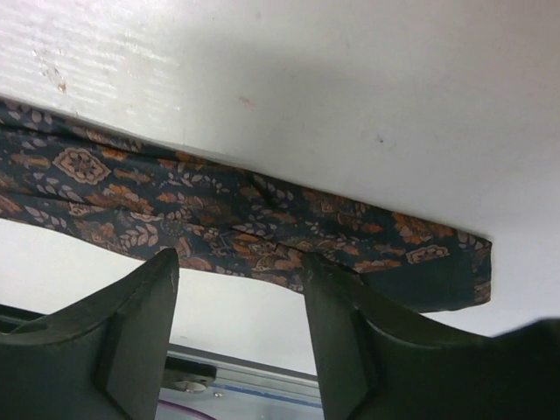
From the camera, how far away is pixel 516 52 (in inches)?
4.04

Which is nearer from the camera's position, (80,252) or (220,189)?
(220,189)

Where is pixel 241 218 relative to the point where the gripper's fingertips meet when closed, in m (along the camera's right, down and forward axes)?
(0.001, -0.015, 0.001)

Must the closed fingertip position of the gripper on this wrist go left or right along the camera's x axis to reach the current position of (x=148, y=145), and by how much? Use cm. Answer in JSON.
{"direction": "left", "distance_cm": 3.0}

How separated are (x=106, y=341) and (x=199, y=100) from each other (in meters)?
0.076

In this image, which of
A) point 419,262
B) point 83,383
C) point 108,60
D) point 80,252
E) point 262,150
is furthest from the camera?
point 80,252

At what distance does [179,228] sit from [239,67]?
0.078 metres

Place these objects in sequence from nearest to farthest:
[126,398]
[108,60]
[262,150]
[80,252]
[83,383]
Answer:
[83,383], [126,398], [108,60], [262,150], [80,252]

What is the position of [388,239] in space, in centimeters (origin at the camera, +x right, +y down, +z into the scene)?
(4.3, 1.2, 15.7)

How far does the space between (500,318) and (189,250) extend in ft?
0.572

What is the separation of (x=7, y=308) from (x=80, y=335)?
270 millimetres

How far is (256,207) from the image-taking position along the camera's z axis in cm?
14.5

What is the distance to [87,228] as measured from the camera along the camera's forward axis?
0.525 ft

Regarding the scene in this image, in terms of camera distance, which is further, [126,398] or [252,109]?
[252,109]

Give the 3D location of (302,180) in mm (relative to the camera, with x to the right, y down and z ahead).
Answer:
(8, -11, 142)

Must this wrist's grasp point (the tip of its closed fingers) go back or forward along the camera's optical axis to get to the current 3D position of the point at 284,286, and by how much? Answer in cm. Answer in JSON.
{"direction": "forward", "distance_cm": 4.6}

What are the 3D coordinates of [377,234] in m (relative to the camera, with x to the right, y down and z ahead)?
(0.038, 0.010, 0.155)

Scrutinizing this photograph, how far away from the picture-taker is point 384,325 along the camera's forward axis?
77 millimetres

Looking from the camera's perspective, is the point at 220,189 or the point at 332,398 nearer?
the point at 332,398

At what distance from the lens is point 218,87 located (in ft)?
0.370

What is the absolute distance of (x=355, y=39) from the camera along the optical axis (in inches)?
3.98

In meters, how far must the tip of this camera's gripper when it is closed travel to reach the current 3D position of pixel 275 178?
0.034

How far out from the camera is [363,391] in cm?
7.7

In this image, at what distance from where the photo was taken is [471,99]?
0.114 m

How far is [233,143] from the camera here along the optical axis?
0.129m

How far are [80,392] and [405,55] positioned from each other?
10.7 cm

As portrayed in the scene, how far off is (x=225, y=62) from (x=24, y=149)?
77 millimetres
